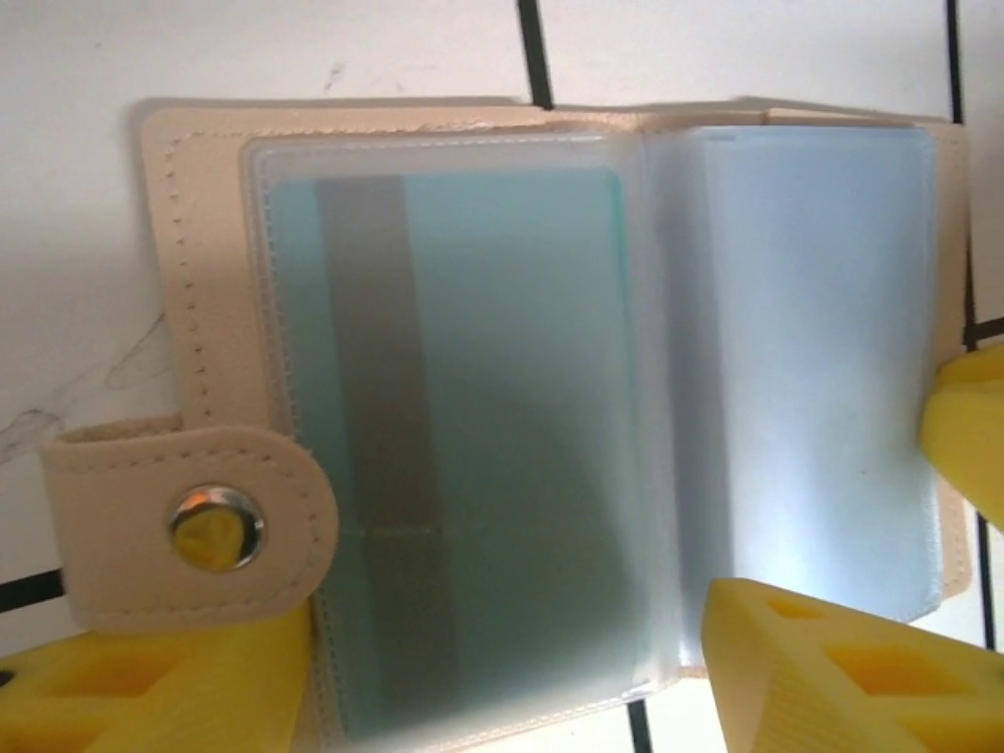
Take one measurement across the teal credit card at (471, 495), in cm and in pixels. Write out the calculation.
Real span ≈ 8.6 cm
Edges: (440, 174), (492, 704)
Span in the image = √((492 − 440)² + (704 − 174)²) = 533 px
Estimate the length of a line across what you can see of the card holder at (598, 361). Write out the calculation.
Real span ≈ 10.2 cm
Edges: (554, 113), (557, 717)
Span in the image = √((557 − 554)² + (717 − 113)²) = 604 px
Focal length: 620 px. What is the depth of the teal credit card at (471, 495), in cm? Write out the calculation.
Depth = focal length × real span ÷ span in the image = 620 × 8.6 ÷ 533 = 10.0 cm
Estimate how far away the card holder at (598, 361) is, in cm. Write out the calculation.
Depth = focal length × real span ÷ span in the image = 620 × 10.2 ÷ 604 = 10.5 cm
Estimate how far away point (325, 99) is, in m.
0.092
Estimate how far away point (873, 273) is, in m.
0.120
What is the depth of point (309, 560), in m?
0.068
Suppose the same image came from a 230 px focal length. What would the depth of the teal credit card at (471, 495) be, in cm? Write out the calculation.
Depth = focal length × real span ÷ span in the image = 230 × 8.6 ÷ 533 = 3.7 cm
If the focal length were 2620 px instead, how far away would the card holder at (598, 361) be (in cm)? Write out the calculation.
Depth = focal length × real span ÷ span in the image = 2620 × 10.2 ÷ 604 = 44.2 cm
